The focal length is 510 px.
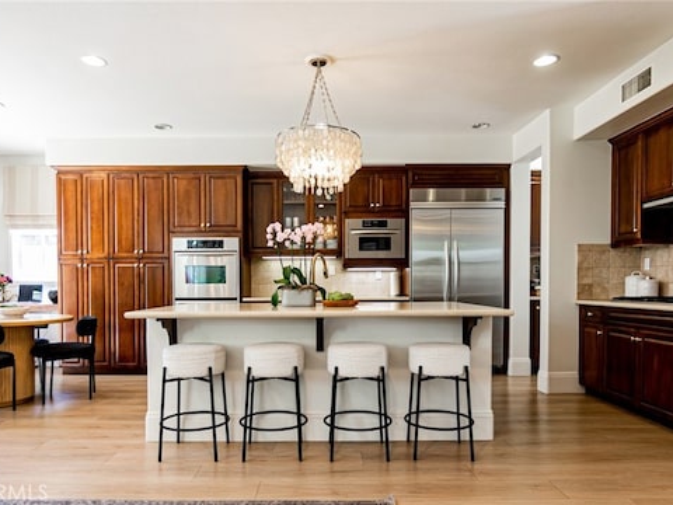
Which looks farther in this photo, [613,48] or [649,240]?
[649,240]

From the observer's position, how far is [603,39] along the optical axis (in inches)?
131

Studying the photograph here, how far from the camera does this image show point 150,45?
3.12m

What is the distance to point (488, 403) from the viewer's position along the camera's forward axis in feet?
11.4

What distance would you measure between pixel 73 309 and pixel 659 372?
213 inches

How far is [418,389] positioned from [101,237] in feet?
13.0

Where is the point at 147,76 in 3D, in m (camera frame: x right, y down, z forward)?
(-1.40, -1.31, 3.64)

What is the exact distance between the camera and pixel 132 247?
5.39 m

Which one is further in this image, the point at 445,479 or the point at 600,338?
the point at 600,338

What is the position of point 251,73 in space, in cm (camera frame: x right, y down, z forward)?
(-62, -130, 365)

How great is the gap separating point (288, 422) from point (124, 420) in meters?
1.36

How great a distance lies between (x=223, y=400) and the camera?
3302mm

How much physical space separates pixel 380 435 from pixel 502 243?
3.12 metres

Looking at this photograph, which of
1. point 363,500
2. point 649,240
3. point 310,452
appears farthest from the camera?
point 649,240

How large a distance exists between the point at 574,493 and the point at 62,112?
4811 millimetres

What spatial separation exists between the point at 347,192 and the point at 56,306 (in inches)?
141

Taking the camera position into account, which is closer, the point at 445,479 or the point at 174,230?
the point at 445,479

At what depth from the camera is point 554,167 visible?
476cm

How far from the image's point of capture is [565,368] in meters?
4.83

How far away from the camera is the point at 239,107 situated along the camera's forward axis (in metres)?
4.41

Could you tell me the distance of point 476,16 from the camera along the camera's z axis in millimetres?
2923

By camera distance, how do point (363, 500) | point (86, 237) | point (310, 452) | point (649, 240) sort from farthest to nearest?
point (86, 237)
point (649, 240)
point (310, 452)
point (363, 500)

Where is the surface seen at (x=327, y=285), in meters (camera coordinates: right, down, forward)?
(-0.12, 0.39, 6.04)
